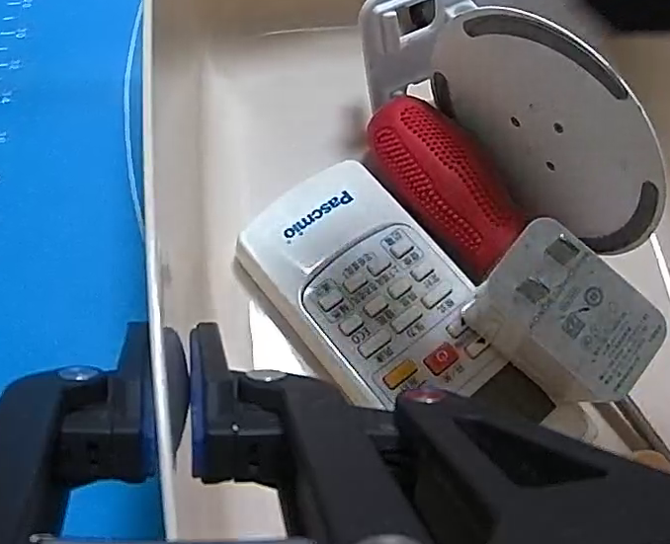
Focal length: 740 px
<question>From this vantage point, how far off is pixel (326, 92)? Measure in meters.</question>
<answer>Approximately 0.291 m</answer>
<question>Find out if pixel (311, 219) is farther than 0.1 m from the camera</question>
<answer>Yep</answer>
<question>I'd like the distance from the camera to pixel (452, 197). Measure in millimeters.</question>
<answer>Approximately 245 mm</answer>
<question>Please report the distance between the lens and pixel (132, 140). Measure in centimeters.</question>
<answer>Approximately 27.4 cm</answer>
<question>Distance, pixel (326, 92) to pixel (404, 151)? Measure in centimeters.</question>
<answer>Approximately 5.8 cm</answer>
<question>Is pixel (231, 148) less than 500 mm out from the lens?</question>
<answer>Yep</answer>
